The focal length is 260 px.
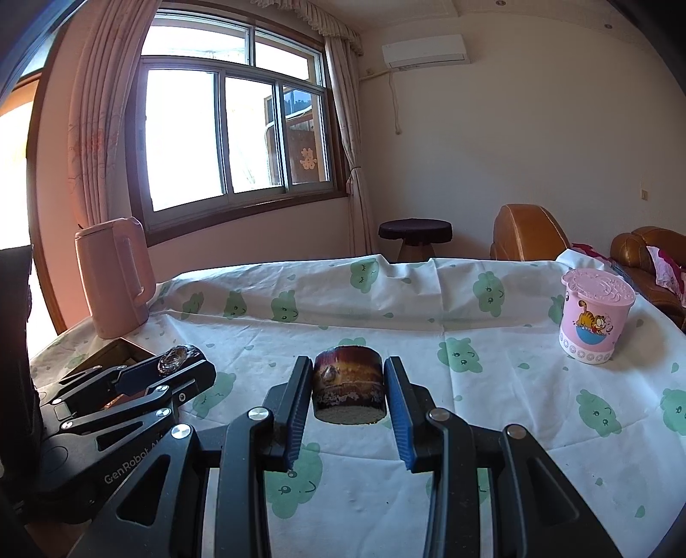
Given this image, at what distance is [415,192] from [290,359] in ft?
7.71

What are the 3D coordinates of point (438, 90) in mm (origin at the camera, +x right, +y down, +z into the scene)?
(838, -1861, 1745)

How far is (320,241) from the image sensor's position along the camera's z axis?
206.8cm

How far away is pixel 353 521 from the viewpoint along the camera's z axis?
11.8cm

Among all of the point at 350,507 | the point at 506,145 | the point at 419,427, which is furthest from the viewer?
the point at 506,145

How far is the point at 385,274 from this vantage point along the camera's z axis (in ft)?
1.18

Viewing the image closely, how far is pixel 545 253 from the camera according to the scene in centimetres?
88.1

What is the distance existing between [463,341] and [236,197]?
5.028ft

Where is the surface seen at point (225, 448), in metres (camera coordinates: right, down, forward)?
(-0.033, 0.042, 0.058)

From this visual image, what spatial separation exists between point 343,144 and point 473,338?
2236 millimetres

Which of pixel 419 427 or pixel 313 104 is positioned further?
pixel 313 104

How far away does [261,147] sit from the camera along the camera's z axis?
156.7 centimetres

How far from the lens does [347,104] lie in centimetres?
185.9

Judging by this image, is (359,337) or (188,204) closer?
(359,337)

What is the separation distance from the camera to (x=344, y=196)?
226.7 cm

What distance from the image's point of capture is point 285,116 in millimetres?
1634

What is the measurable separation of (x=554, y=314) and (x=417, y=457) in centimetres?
34.3

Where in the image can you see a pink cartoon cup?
(594, 317)
